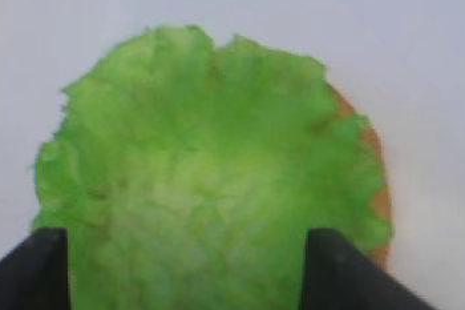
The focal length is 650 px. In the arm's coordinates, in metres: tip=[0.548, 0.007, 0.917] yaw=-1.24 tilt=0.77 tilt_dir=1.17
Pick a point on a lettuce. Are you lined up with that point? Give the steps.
Lettuce: at (203, 230)
Spot straight below the gripper: (269, 265)
Error right in the image ≈ -0.014 m
Error up in the image ≈ 0.008 m
Image right, in the arm's axes = (cos(yaw), sin(yaw)) = (cos(-1.24), sin(-1.24)) = (0.325, -0.946)
Image up, in the arm's axes = (-sin(yaw), cos(yaw)) = (0.946, 0.325)
Move = error right × image right + error up × image up = -0.014 × (0.325, -0.946) + 0.008 × (0.946, 0.325) = (0.003, 0.016) m
Target = tip + move = (0.548, 0.007) + (0.003, 0.016) = (0.551, 0.023) m
Distance to move = √(0.003² + 0.016²) = 0.016 m
Lined up (within 0.02 m)? 0.016 < 0.02, so yes
